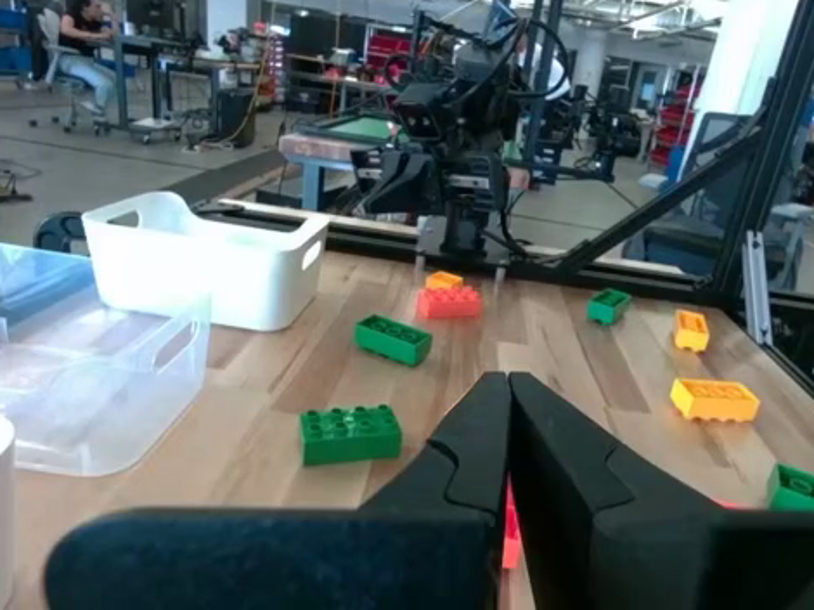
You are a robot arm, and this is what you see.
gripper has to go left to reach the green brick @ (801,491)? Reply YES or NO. NO.
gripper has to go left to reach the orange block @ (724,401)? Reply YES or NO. NO.
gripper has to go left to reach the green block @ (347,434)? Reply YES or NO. YES.
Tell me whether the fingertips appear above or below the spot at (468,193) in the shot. Below.
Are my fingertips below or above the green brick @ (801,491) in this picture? Above.
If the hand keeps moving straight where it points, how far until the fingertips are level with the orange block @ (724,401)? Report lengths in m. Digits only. 0.319
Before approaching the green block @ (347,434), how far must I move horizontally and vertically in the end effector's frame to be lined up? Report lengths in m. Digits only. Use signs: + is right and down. (-0.086, 0.147)
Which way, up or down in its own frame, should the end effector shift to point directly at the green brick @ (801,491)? down
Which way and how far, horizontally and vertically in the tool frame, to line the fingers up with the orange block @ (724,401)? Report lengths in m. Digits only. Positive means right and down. (0.208, 0.183)
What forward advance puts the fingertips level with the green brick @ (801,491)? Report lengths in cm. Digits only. 20.6
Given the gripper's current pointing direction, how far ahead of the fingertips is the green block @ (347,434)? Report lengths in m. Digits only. 0.213
